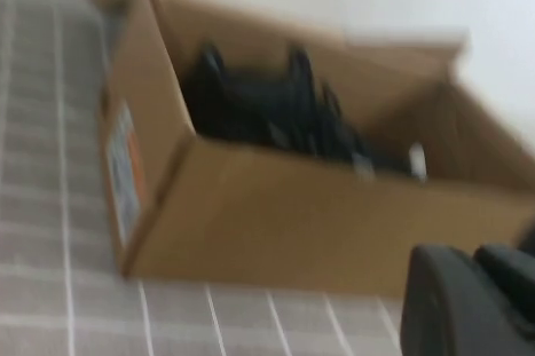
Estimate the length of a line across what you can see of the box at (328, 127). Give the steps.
True size ≈ 33.5 cm
Endpoints: (100, 110), (517, 142)
Apparent size = sqrt((517 - 100)^2 + (142 - 110)^2) = 418 px
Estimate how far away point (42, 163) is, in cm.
52.1
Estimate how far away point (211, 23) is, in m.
0.558
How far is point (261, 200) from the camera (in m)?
0.424
